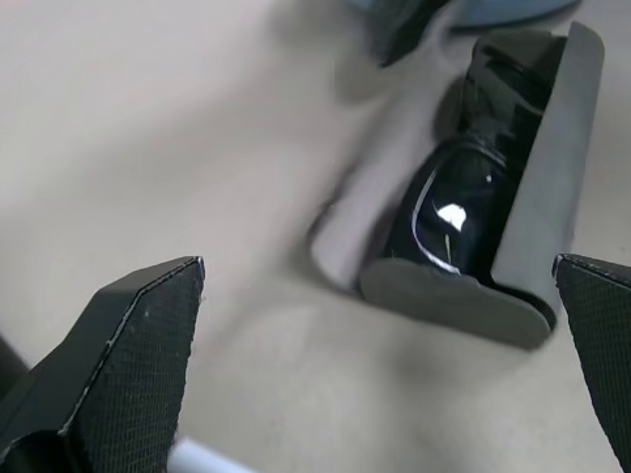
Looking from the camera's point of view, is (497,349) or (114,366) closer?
(114,366)

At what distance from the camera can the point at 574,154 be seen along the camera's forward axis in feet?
0.558

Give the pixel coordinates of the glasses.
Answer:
(447, 207)

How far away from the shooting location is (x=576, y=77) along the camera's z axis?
192 mm

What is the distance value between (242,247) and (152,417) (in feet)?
0.395

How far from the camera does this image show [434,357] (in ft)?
0.492

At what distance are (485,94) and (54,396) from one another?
194mm

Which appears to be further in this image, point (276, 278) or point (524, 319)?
point (276, 278)

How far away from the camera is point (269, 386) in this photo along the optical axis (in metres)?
0.153

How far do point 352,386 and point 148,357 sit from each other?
8.4 cm

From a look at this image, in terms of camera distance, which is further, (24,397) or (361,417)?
(361,417)

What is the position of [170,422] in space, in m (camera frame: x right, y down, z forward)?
(-0.024, 0.030, 0.085)

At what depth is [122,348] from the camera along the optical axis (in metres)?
0.069

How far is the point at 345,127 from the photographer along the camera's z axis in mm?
238

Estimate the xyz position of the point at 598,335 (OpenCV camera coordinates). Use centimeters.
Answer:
(4.8, 1.7, 8.5)

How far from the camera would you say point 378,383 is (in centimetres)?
14.7

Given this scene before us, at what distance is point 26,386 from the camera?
0.063 meters
